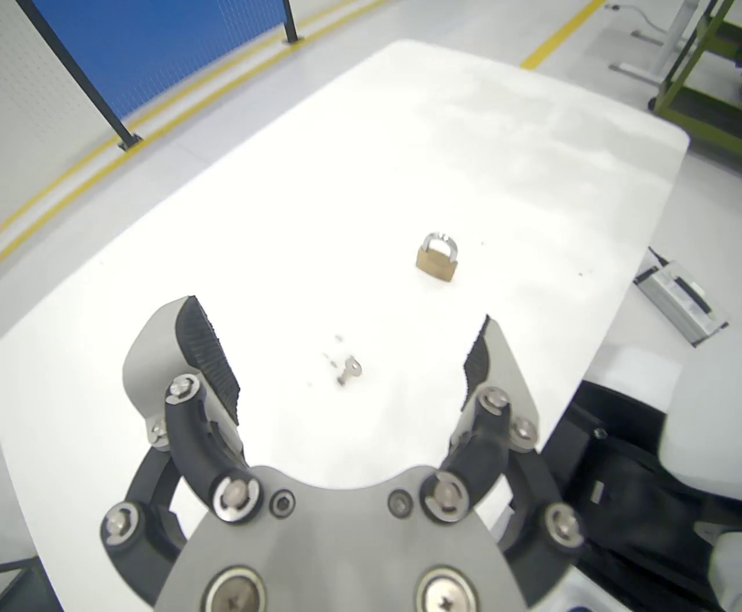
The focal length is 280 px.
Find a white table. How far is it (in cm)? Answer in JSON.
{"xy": [522, 145], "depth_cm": 40.8}
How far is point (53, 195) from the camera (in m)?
1.462
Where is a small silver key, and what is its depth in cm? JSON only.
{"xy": [351, 368], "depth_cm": 28.4}
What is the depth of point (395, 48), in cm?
56.8
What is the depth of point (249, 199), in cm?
41.7
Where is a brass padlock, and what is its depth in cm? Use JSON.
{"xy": [436, 258], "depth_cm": 30.1}
